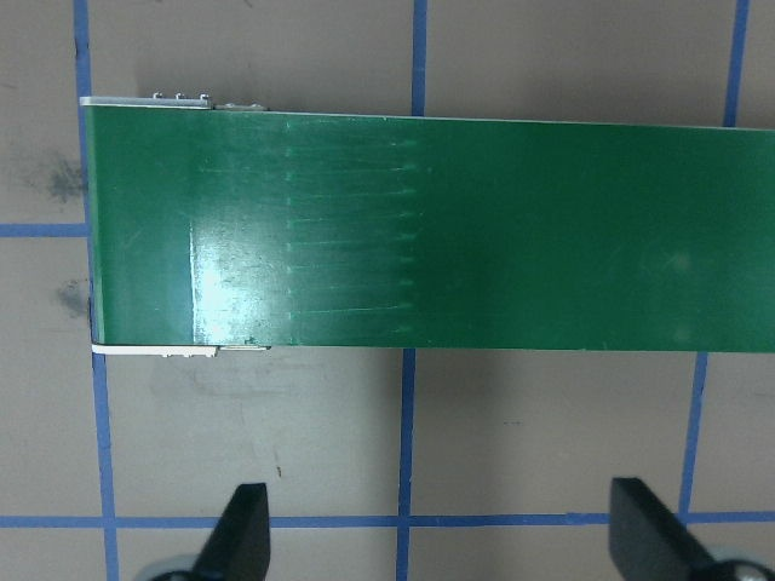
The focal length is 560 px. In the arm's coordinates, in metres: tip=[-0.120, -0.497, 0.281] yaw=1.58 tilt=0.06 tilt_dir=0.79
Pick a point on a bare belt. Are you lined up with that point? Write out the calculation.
Bare belt: at (424, 231)
Where the gripper would land: (396, 331)
Offset right in the image ≈ 0.020 m
Offset up in the image ≈ 0.066 m
Image right, in the arm's axes = (cos(yaw), sin(yaw)) = (cos(1.58), sin(1.58)) = (-0.009, 1.000)
Image up, in the arm's axes = (-sin(yaw), cos(yaw)) = (-1.000, -0.009)
Move = offset right * image right + offset up * image up = 0.020 * (-0.009, 1.000) + 0.066 * (-1.000, -0.009) = (-0.066, 0.019) m
Target = tip + move = (-0.120, -0.497) + (-0.066, 0.019) = (-0.186, -0.478) m
Distance to move = sqrt((-0.066)^2 + 0.019^2) = 0.069 m
Lined up (within 0.02 m)? 0.069 >= 0.02, so no
